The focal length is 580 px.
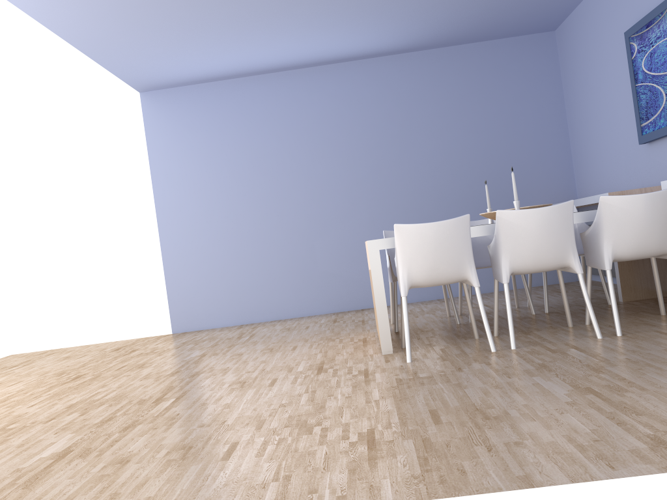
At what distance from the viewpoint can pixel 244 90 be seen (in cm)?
634

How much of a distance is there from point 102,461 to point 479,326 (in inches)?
109

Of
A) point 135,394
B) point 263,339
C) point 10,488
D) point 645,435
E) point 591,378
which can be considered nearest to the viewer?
point 645,435

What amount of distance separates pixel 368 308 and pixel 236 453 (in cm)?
425

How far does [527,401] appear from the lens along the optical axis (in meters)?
2.27

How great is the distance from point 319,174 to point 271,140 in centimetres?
64

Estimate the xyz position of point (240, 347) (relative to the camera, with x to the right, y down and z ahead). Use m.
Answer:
(-0.75, 0.79, 4.68)

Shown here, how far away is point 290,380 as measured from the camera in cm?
322

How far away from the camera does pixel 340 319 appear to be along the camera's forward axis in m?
5.62

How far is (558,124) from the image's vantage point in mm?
6199

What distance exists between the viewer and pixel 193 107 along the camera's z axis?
6370 millimetres

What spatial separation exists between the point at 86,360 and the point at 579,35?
18.2 feet

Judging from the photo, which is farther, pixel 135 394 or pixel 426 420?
pixel 135 394

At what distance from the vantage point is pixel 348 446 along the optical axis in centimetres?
203

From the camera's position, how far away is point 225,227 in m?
6.37

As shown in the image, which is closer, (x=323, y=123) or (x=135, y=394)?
(x=135, y=394)

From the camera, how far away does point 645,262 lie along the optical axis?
439cm

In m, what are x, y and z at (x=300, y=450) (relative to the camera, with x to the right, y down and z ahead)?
(-0.12, 0.71, 2.06)

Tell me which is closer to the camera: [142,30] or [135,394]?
[135,394]

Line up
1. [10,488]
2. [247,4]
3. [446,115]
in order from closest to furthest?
[10,488]
[247,4]
[446,115]

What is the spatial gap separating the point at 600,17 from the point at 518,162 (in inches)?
63.5

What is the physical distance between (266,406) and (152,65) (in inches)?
161

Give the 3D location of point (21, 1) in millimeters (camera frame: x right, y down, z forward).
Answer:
(-2174, -1733, 4029)
